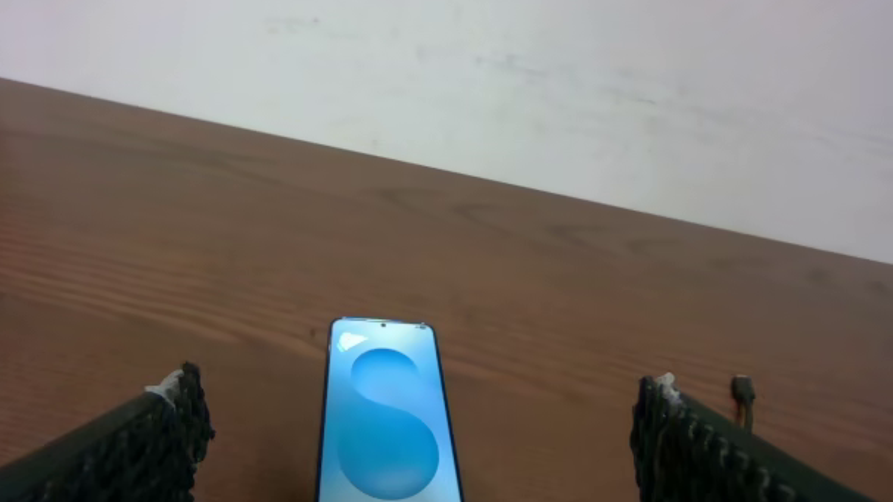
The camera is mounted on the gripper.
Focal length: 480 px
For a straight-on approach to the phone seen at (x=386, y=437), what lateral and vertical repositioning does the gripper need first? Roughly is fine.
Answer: Go 2 centimeters to the left and 14 centimeters down.
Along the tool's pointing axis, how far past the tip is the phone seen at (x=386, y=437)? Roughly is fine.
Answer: Approximately 12 centimeters.
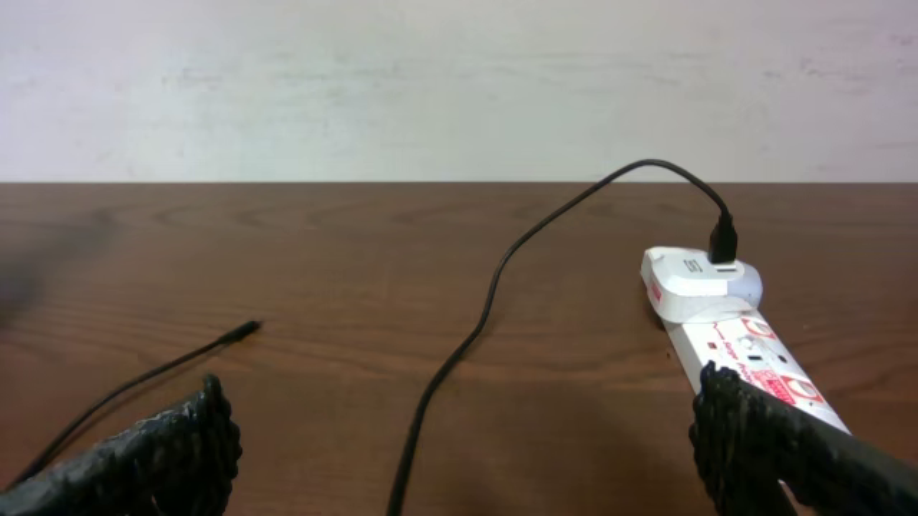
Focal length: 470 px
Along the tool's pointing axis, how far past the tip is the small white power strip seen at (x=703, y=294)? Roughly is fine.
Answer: Approximately 20 centimeters.
